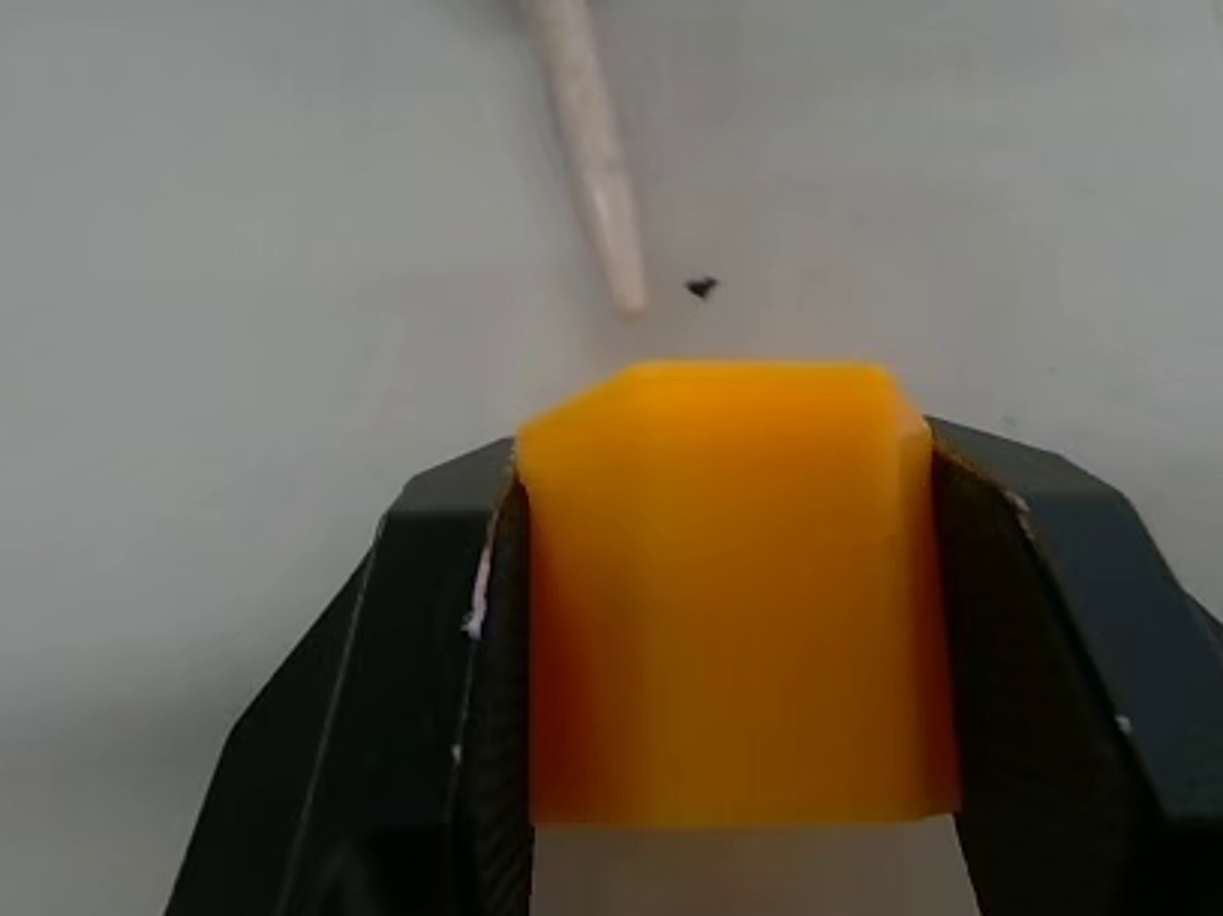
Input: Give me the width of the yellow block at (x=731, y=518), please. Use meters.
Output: I'd put it at 0.028 meters.
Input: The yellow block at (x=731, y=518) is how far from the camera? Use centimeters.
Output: Estimated at 8.0 centimeters.
